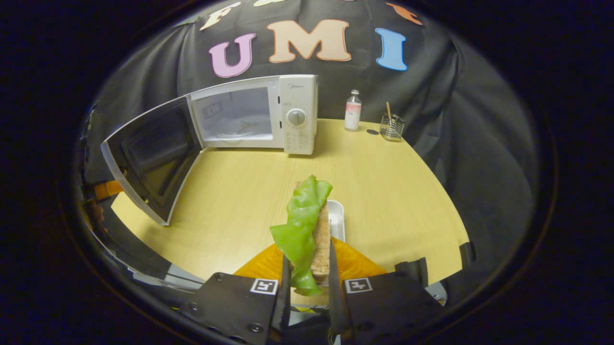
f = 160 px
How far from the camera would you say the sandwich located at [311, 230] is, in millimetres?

113 millimetres

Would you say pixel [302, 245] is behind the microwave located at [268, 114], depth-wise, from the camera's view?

no

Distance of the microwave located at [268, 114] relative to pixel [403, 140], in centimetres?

54.0 centimetres

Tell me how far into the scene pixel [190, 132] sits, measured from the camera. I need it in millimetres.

369 millimetres

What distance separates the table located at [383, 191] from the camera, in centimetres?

33.6 centimetres

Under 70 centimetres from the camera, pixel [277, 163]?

yes

